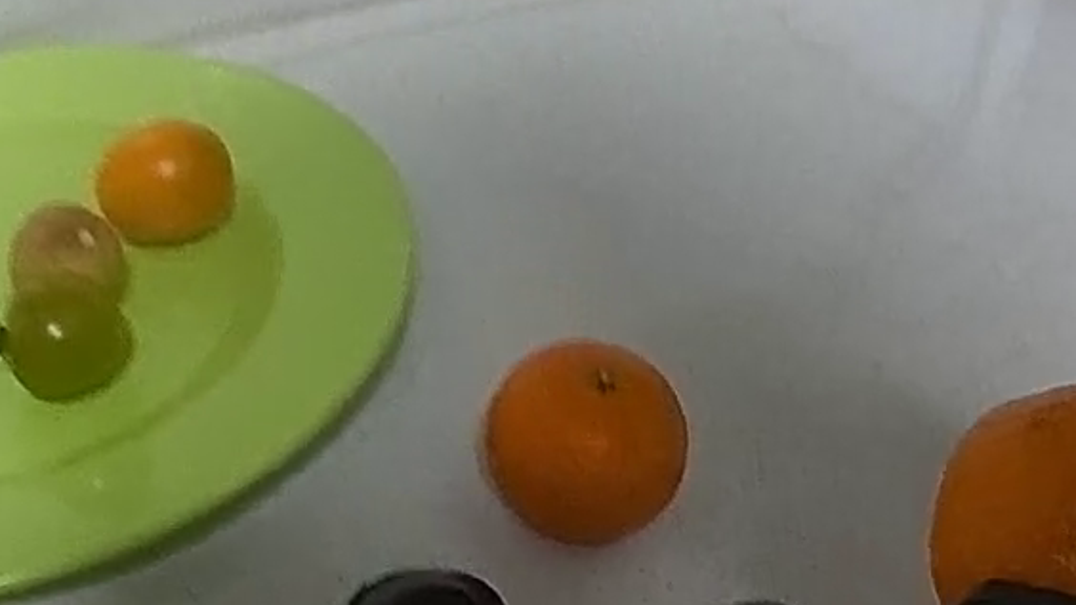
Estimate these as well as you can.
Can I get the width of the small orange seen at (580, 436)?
That'd be about 40 millimeters.

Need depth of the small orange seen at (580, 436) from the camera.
220 millimeters.

